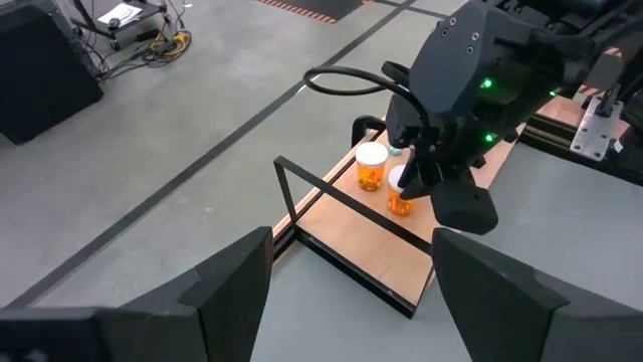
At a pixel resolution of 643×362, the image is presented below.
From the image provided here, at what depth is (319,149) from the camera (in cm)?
182.2

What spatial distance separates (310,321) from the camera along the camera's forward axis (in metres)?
0.427

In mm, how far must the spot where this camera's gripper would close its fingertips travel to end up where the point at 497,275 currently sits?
47

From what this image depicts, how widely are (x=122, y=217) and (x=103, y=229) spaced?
0.306 ft

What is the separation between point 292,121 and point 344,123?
314mm

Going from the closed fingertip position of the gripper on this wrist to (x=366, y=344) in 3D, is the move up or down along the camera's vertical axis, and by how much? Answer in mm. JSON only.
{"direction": "down", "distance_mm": 182}

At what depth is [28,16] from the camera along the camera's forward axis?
1813mm

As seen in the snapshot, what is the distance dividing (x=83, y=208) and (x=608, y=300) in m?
2.047

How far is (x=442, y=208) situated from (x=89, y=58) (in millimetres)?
2899

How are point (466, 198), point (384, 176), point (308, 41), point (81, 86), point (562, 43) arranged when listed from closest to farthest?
point (562, 43), point (466, 198), point (384, 176), point (81, 86), point (308, 41)

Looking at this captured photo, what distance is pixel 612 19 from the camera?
0.706ft

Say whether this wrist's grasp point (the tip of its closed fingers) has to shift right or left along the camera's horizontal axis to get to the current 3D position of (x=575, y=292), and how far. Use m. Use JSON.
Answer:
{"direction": "right", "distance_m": 0.039}

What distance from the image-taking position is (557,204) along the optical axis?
1.688ft

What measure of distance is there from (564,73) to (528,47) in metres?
0.039

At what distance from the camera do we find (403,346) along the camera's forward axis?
15.81 inches

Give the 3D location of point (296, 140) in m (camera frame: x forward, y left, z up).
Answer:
(1.882, 0.159, 0.252)

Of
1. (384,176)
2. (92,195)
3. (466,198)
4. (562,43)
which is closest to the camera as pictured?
(562,43)

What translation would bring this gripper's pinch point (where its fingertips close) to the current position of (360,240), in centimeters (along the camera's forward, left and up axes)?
(33.8, -3.9, -5.9)

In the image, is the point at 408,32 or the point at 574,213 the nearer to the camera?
the point at 574,213

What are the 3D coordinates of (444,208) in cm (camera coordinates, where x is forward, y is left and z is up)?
(29.3, -10.9, -2.2)

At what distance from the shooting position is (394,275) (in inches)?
16.34

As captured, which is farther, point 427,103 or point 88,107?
point 88,107

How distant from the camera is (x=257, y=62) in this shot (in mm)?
2432

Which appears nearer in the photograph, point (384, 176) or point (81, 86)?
point (384, 176)

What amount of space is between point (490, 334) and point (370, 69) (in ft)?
7.809

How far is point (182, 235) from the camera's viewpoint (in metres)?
1.514

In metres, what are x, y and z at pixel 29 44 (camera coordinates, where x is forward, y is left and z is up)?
(1.819, 1.662, 0.785)
